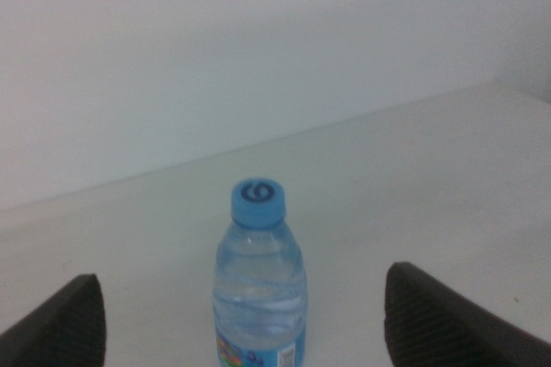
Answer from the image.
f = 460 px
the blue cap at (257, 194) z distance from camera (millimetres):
285
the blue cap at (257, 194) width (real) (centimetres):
3
